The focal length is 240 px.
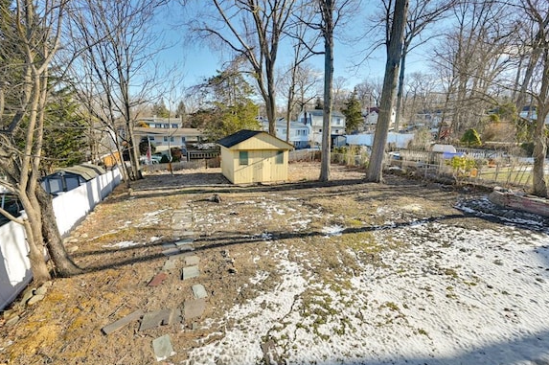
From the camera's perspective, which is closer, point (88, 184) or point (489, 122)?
point (88, 184)

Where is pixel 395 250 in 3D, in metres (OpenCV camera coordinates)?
(2.14, 1.19, 4.06)

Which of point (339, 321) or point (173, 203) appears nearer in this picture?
point (339, 321)

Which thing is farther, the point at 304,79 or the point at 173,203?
the point at 304,79

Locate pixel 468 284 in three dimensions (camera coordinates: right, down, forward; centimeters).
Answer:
(266, 138, 310)

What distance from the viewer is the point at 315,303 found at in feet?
9.38

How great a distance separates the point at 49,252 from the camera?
136 inches

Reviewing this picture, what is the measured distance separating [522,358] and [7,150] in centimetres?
603

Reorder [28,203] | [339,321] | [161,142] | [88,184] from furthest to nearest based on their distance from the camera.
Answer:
1. [161,142]
2. [88,184]
3. [28,203]
4. [339,321]

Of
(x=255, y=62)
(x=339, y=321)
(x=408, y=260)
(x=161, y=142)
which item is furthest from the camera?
(x=161, y=142)

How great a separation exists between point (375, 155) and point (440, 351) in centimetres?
813

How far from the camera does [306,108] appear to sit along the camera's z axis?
39.6 metres

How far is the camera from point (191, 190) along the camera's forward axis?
356 inches

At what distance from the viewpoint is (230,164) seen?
418 inches

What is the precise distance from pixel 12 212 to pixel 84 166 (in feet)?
9.68

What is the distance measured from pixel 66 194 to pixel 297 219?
5154mm

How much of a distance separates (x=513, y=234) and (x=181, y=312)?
20.0 feet

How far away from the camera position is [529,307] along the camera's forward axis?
264 centimetres

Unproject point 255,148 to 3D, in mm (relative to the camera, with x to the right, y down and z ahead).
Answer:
(-778, -1437, 10004)

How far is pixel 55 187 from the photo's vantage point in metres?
8.87

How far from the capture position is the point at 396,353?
7.10 feet

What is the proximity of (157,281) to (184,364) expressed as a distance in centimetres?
150

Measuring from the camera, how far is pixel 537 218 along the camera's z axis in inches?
207
